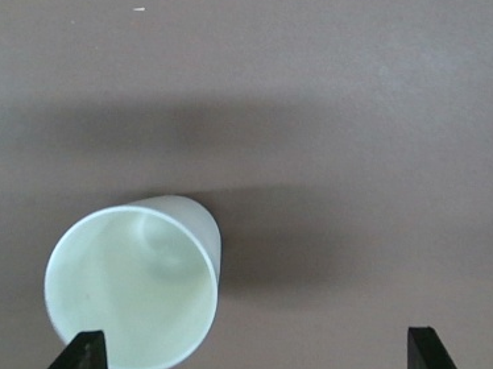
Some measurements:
does the gripper need to shift left to line up with the cup
[A] Yes [B] No
[A] Yes
What is the remaining forward travel for the fingers to reach the cup?
[A] 9.3 inches [B] 4.9 inches
[B] 4.9 inches
